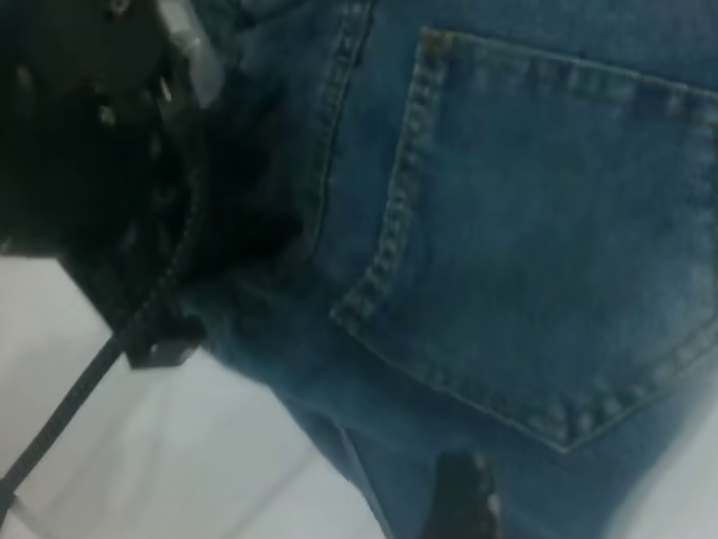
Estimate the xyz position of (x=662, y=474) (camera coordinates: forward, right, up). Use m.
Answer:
(0.271, 0.094, -0.064)

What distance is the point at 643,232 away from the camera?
269mm

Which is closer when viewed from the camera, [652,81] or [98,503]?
[652,81]

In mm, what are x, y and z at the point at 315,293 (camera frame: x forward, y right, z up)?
(334, -17, -9)

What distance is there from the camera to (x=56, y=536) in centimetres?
45.1

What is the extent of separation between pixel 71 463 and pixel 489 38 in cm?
30.0

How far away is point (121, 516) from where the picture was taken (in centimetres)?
42.5

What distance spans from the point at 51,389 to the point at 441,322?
24.8cm

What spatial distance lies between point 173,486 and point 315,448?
86 mm

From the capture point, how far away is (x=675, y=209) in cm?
26.4

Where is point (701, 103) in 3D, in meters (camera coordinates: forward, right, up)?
(0.260, 0.102, 0.050)

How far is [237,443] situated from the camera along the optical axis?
38.3 centimetres

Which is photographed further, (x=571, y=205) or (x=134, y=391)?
(x=134, y=391)

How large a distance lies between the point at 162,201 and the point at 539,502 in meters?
0.154

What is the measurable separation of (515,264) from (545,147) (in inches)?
1.57

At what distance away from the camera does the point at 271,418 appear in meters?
0.372

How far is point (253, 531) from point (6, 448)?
7.13 inches

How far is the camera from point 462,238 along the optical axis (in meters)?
0.305

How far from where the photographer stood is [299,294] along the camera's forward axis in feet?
1.099

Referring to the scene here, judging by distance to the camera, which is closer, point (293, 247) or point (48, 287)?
point (293, 247)

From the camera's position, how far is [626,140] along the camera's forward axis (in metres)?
0.273
